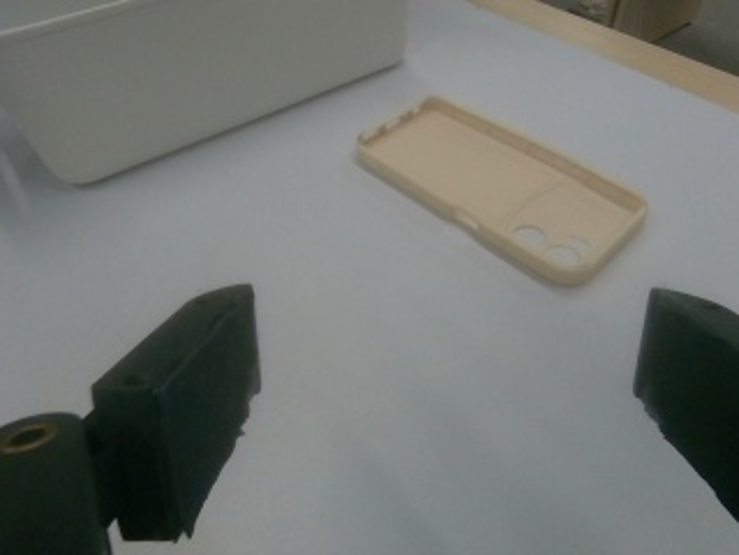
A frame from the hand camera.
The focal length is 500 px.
Looking at this photo, what's the depth of the beige case at (502,188) (cm)?
29.3
Give the depth of the surface at (596,445) relative to the camera. In cm, please.
19.1
From the camera's viewpoint, is the surface at (47,45) closer in than the surface at (469,426)?
No.
How much distance separates the camera from the surface at (130,428) (cm)?
6.7
The surface at (227,322) vs the surface at (352,322), which is nearer the lens?
surface at (227,322)
How long would a straight line from the beige case at (502,188) to the surface at (130,428) be (cm)?
26.2
